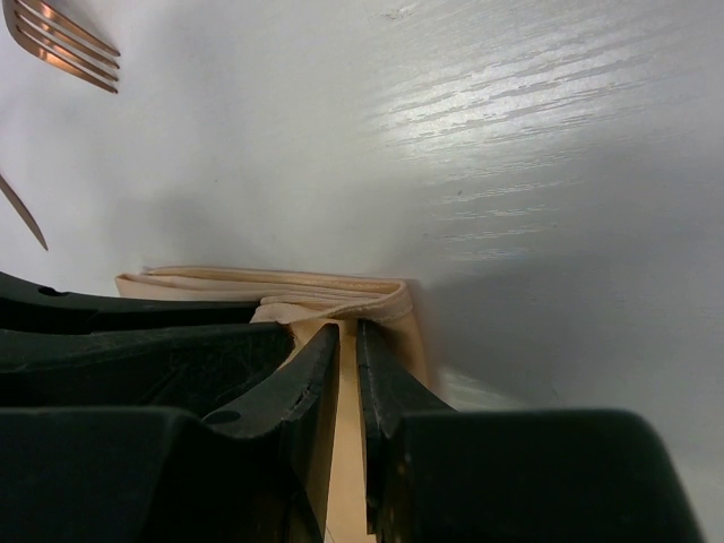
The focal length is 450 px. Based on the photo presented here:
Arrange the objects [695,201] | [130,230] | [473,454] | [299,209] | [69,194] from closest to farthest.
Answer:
[473,454]
[695,201]
[299,209]
[130,230]
[69,194]

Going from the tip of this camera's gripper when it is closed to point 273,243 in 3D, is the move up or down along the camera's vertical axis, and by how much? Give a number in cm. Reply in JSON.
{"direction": "up", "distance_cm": 3.1}

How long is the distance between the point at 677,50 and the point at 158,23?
0.158m

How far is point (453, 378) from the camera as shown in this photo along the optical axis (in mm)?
141

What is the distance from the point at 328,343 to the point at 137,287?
15.4cm

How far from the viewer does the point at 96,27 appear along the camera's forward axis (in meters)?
0.179

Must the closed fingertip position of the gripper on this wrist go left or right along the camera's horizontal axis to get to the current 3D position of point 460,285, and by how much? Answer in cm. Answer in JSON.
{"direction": "right", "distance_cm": 3.2}

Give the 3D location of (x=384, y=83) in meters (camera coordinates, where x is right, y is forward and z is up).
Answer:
(0.005, 0.115, 0.050)

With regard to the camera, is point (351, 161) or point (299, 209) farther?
point (299, 209)

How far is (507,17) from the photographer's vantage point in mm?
93

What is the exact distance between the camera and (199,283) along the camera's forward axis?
20.4 centimetres

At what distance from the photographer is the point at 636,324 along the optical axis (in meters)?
0.102

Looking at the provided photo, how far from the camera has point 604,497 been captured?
0.098ft

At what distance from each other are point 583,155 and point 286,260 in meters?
0.105

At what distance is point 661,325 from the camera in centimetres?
9.9

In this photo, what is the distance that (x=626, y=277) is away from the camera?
0.100m

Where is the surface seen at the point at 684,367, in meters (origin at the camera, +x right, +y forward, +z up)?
(0.072, 0.100, -0.021)

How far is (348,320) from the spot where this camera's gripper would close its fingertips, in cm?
0.4

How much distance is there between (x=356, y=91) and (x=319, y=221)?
44 millimetres

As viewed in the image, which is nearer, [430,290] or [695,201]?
[695,201]

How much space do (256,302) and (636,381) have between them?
0.425 ft

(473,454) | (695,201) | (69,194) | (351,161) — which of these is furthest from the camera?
(69,194)

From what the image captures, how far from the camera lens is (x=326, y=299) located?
0.154 meters

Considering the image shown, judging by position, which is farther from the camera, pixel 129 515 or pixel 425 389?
pixel 425 389

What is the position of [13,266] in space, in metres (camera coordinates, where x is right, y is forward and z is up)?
(-0.304, 0.383, 0.007)

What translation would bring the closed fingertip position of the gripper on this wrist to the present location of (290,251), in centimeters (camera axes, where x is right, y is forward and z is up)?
(-2.2, 1.4, 2.8)

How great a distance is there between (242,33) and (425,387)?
0.389ft
